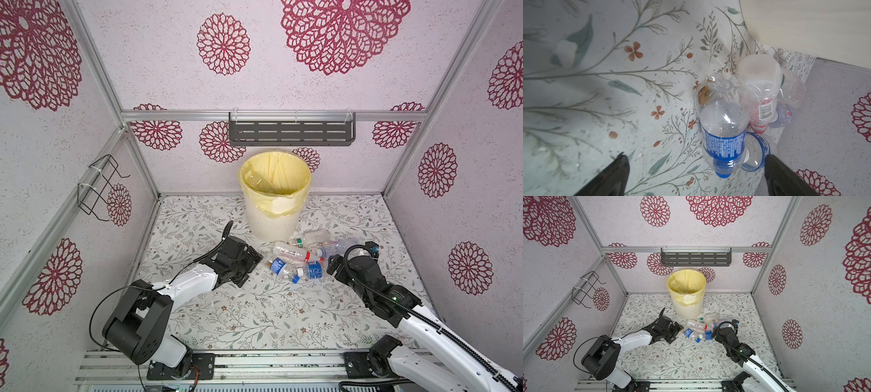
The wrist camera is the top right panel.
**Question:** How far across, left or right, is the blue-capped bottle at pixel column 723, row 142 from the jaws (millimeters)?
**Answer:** 30 mm to the right

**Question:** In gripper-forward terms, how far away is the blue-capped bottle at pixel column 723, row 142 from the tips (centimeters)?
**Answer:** 5.3 cm

